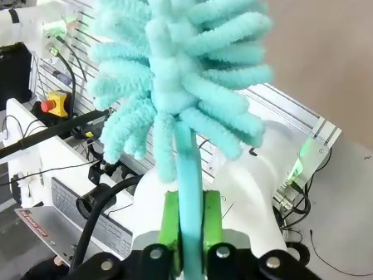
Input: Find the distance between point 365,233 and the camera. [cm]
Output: Approximately 137cm.
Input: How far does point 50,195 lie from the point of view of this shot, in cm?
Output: Point 50,195 sits about 111cm away.
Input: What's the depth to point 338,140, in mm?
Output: Around 1311mm.
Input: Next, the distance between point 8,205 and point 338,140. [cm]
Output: 308cm or so.
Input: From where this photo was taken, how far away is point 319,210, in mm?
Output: Depth: 1483mm.
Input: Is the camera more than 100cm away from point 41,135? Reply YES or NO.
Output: NO.
